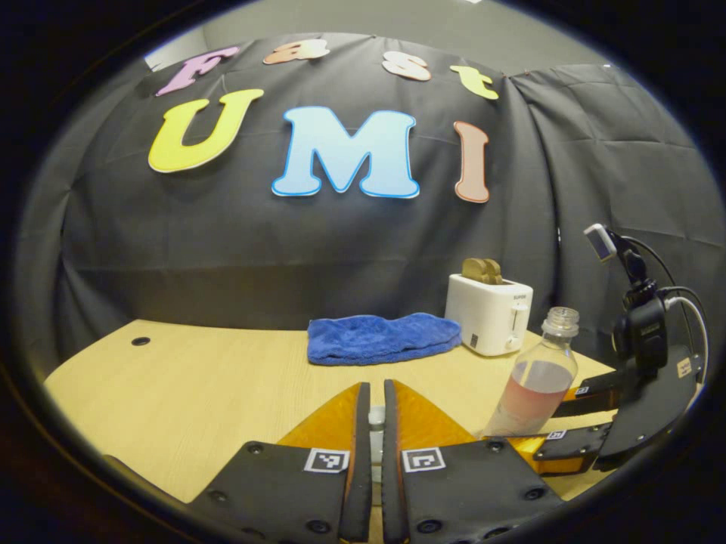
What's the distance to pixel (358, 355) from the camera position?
approx. 46.9 centimeters
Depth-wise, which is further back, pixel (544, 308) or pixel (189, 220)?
pixel (544, 308)
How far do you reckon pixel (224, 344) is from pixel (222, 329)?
approx. 10.5 centimeters
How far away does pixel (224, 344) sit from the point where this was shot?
approx. 49.1 centimeters
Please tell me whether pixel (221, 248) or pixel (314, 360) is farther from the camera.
pixel (221, 248)
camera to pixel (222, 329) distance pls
approx. 57.8 centimeters
